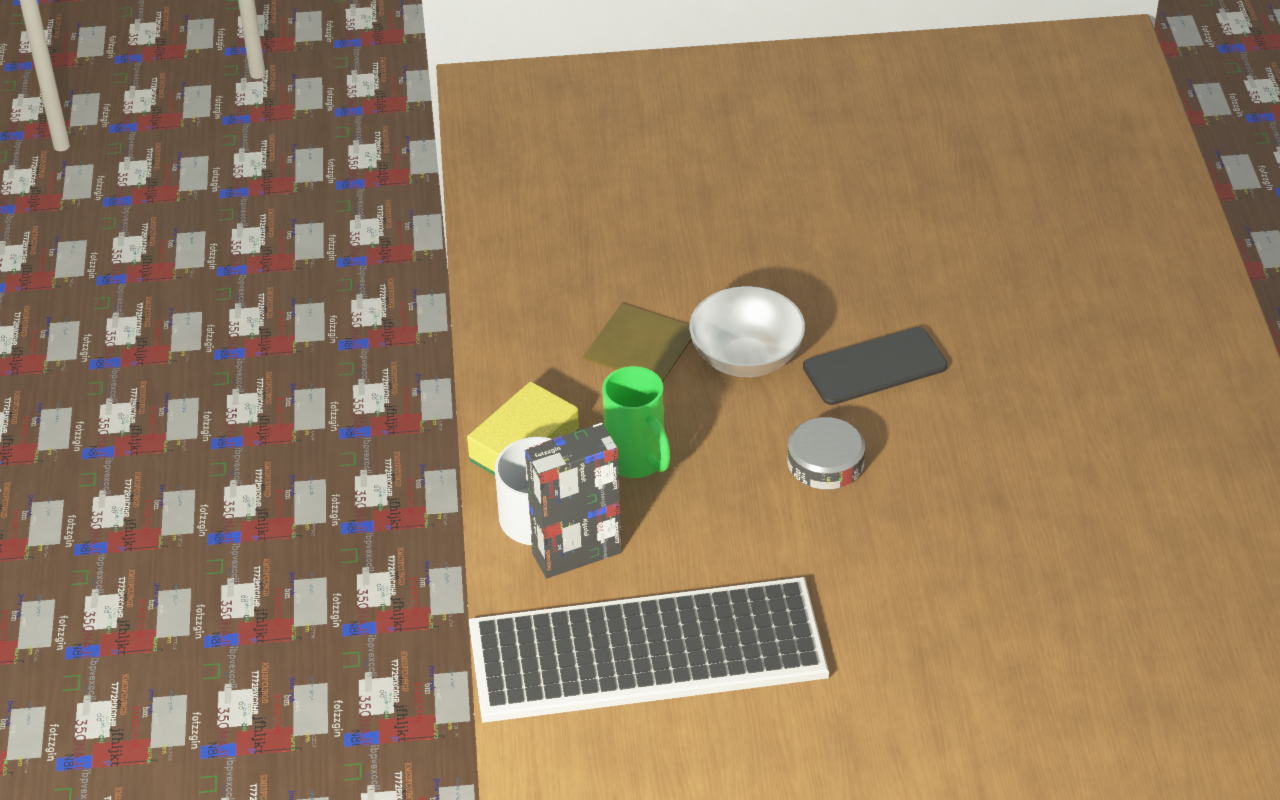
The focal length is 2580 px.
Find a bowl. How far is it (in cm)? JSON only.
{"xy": [747, 330], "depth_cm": 301.0}
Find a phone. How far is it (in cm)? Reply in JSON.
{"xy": [874, 365], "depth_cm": 296.1}
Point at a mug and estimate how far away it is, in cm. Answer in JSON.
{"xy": [636, 421], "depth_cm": 279.2}
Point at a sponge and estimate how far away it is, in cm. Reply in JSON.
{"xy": [521, 423], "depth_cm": 286.1}
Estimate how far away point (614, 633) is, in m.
2.68
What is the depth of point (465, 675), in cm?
368.3
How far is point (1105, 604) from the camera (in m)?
2.71
